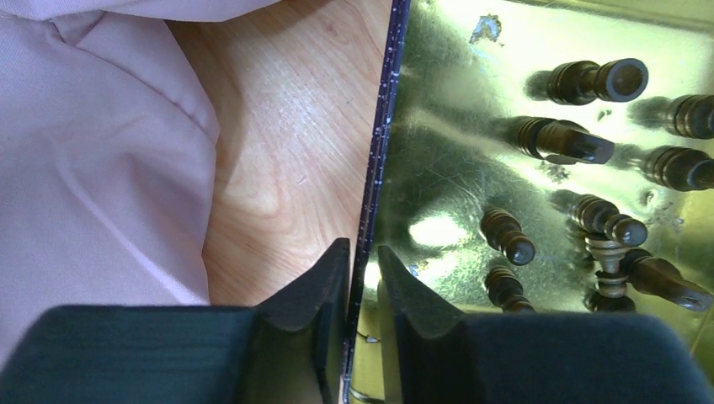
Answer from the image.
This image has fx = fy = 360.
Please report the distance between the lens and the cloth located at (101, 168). Around 12 cm.
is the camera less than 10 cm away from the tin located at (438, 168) No.
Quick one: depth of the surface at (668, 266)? I'd say 14 cm.
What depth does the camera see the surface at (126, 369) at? That's 3 cm.
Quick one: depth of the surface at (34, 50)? Maybe 8 cm.
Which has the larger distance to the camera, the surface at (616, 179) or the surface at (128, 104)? The surface at (616, 179) is farther.
